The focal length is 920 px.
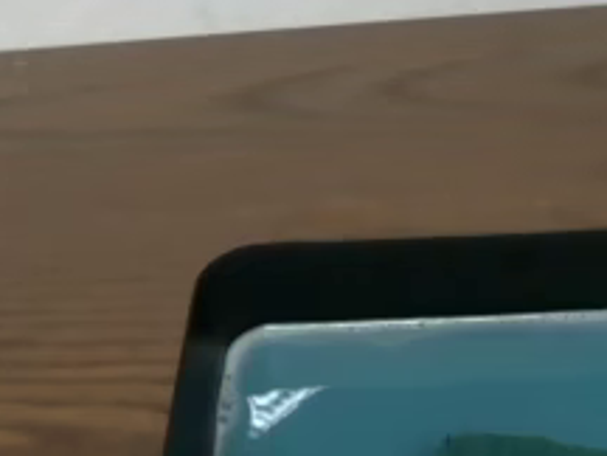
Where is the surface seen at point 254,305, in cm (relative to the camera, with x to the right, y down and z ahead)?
(-1.9, 2.8, 34.9)

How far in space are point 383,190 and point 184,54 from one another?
0.208 m

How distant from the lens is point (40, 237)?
0.430 m

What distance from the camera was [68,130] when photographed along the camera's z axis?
514 millimetres

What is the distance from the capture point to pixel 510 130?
1.567 ft

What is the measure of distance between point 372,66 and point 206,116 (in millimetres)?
109

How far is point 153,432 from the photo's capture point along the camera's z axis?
327mm

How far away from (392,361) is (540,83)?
9.58 inches

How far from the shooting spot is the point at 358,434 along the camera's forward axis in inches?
12.35

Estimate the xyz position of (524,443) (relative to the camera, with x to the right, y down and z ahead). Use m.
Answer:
(0.064, 0.062, 0.272)

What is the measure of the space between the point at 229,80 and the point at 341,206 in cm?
15.6

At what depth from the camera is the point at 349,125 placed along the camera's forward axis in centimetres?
49.3

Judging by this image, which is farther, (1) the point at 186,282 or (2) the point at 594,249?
(1) the point at 186,282

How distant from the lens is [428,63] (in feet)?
1.796

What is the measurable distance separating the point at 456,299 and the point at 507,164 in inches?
4.86

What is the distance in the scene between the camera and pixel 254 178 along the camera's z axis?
1.502ft

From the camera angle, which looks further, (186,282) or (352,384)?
(186,282)

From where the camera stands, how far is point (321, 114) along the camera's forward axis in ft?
1.665

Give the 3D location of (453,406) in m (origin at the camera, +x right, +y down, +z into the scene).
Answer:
(0.052, 0.061, 0.320)

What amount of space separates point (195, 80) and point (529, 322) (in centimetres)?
28.4
